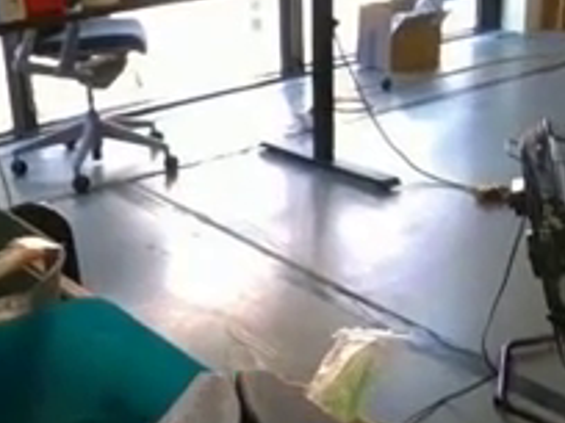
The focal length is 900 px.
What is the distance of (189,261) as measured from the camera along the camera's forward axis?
2715mm

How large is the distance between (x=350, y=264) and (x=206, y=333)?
0.55 metres

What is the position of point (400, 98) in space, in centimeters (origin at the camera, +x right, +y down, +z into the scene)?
(53.5, -53.2, 438.6)

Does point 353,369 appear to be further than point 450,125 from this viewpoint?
No

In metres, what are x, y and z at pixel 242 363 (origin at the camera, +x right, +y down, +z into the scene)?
(-0.103, 0.367, 2.153)

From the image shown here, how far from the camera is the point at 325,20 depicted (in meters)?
3.28

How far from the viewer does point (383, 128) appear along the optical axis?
393.6cm

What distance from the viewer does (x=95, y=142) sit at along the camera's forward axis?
3528 millimetres

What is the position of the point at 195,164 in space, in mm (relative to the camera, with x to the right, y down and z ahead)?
(-358, -185, 3573)

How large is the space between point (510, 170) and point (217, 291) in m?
1.36

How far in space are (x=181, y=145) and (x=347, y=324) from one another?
164.5cm

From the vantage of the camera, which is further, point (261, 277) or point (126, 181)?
point (126, 181)

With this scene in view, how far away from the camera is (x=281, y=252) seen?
276.2cm

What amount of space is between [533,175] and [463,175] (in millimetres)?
1421

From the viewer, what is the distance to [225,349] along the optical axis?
2211 mm

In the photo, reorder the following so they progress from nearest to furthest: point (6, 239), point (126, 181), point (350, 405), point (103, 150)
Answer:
point (350, 405) → point (6, 239) → point (126, 181) → point (103, 150)

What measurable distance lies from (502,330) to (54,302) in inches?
76.50

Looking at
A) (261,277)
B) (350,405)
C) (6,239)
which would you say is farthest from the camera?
(261,277)

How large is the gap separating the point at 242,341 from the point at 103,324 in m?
1.83

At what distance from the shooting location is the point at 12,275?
467mm

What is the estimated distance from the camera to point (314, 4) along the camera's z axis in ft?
10.64

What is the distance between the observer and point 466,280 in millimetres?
2545

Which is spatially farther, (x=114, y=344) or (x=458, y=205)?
(x=458, y=205)
